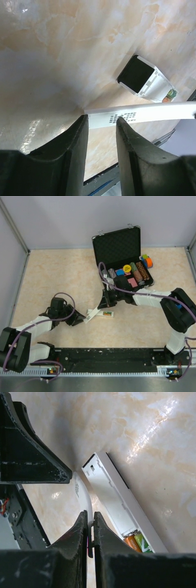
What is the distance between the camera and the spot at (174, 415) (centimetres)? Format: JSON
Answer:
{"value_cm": 15.2}
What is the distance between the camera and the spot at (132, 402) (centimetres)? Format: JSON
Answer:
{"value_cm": 17.7}
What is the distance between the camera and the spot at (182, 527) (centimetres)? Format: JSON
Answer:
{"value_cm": 16.0}
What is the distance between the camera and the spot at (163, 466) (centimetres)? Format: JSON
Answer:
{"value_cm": 16.5}
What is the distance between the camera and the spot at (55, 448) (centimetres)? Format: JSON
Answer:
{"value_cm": 28.0}
